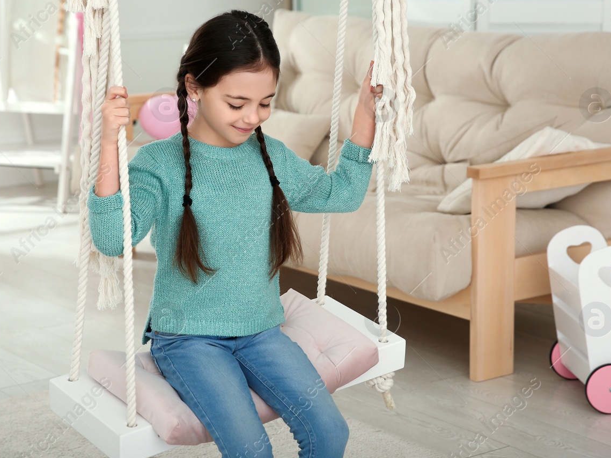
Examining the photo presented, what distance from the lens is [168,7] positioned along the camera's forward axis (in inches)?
194

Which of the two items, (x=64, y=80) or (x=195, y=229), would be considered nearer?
(x=195, y=229)

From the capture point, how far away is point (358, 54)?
324 cm

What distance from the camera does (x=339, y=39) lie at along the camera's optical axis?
5.07 feet

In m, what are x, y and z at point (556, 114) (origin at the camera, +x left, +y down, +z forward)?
(-0.74, -0.34, 2.63)

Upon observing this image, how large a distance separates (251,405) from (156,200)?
351 mm

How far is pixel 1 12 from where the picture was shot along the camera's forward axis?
4.33 m

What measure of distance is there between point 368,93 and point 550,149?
42.3 inches

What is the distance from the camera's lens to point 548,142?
95.0 inches

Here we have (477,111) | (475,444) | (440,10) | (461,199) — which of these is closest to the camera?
(475,444)

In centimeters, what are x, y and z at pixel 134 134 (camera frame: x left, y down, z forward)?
(83, -46, 421)

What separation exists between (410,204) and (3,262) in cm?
173

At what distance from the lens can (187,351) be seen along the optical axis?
136 cm

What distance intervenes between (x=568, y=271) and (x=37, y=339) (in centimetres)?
156

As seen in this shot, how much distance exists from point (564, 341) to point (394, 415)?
53cm

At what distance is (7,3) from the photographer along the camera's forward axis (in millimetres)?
4333

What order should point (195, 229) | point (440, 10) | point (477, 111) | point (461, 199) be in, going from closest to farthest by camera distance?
point (195, 229)
point (461, 199)
point (477, 111)
point (440, 10)

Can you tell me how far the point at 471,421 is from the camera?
211cm

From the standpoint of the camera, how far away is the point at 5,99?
4.41m

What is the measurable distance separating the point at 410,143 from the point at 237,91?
1721 millimetres

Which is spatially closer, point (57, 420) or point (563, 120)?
point (57, 420)

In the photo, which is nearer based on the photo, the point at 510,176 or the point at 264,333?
the point at 264,333

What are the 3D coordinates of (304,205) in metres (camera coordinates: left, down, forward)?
(0.00, -0.04, 1.54)
